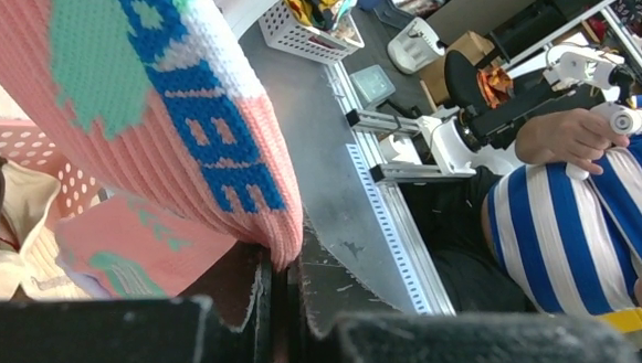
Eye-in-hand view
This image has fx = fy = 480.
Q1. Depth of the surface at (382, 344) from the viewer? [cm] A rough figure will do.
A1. about 3 cm

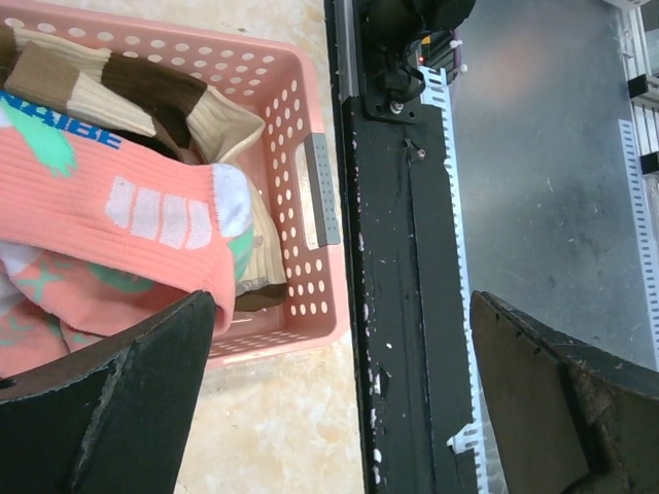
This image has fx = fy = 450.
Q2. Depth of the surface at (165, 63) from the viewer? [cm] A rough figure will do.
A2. about 30 cm

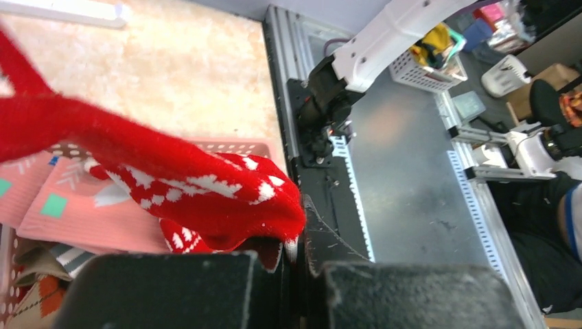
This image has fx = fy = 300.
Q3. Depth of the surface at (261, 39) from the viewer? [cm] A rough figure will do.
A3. about 64 cm

